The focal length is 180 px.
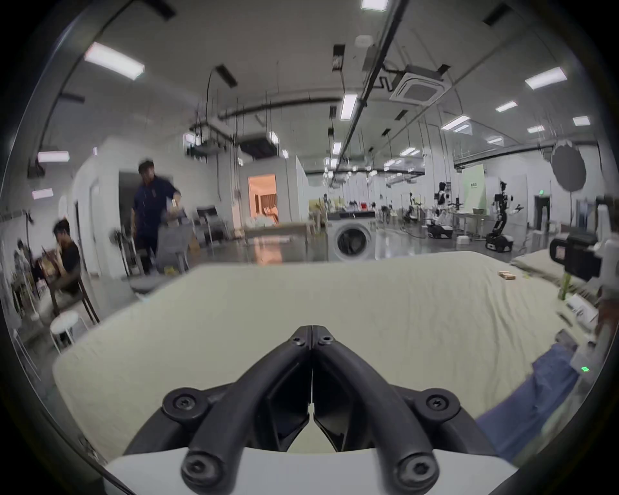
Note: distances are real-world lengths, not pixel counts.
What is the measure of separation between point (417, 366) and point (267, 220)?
2200 millimetres

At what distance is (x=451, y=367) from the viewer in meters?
0.255

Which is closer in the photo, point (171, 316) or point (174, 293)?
point (171, 316)

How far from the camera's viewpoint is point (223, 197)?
6.038 metres

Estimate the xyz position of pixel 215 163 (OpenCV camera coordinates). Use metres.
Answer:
(-3.519, -3.141, 5.762)

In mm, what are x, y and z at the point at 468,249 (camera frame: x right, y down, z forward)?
(3367, 31, 2938)

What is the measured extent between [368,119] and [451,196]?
16.160 feet

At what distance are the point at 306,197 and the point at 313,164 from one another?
1910mm

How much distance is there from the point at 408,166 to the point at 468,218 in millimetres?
4185

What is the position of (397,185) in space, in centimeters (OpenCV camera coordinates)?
(387.3, -275.6, 723.2)

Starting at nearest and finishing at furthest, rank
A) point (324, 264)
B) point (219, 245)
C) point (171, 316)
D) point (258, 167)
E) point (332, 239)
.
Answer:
point (171, 316), point (324, 264), point (332, 239), point (219, 245), point (258, 167)

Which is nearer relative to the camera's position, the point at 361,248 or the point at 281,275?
the point at 281,275

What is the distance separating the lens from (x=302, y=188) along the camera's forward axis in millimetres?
7388

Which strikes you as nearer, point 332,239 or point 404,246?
point 332,239

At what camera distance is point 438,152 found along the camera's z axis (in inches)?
205.49

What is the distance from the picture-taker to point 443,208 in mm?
3967

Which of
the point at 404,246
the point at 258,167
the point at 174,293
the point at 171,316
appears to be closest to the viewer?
the point at 171,316

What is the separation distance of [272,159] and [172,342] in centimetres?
716.0

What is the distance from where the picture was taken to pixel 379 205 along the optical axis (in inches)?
296.01

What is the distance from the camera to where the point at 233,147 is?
5766 mm

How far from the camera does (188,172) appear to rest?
467.9cm

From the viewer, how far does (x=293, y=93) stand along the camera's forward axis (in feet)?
15.269

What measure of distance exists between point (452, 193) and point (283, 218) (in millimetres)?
6692
